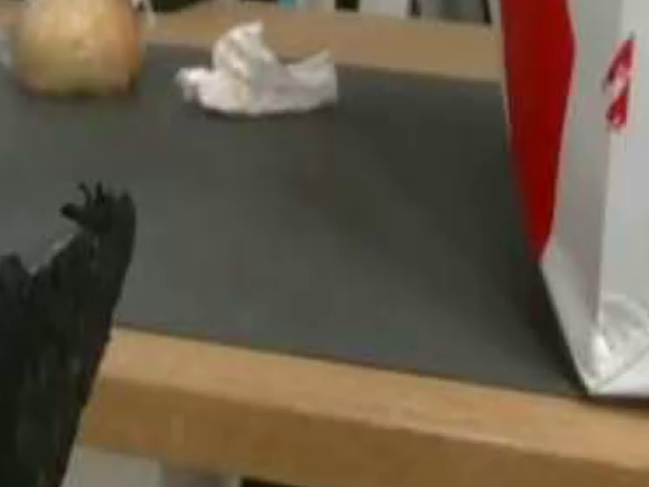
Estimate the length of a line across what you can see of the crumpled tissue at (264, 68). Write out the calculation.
True size ~ 10.3 cm
Edge pixels: (177, 76), (334, 63)
Size in the image = sqrt((334 - 177)**2 + (76 - 63)**2) = 158 px
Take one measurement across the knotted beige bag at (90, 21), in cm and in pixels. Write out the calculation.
True size ~ 7.9 cm
Edge pixels: (17, 19), (145, 24)
Size in the image = sqrt((145 - 17)**2 + (24 - 19)**2) = 128 px
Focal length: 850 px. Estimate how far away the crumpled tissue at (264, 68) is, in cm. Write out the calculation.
Distance = focal length * true size / size in the image = 850 * 10.3 / 158 = 55.4 cm
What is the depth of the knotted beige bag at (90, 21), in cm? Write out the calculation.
Distance = focal length * true size / size in the image = 850 * 7.9 / 128 = 52.5 cm
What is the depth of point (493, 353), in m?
0.299
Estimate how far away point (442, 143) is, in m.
0.509
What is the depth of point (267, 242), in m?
0.367
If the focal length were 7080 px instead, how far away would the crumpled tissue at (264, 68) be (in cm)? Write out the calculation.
Distance = focal length * true size / size in the image = 7080 * 10.3 / 158 = 461.5 cm
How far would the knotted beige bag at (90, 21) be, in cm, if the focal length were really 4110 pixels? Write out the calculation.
Distance = focal length * true size / size in the image = 4110 * 7.9 / 128 = 253.7 cm
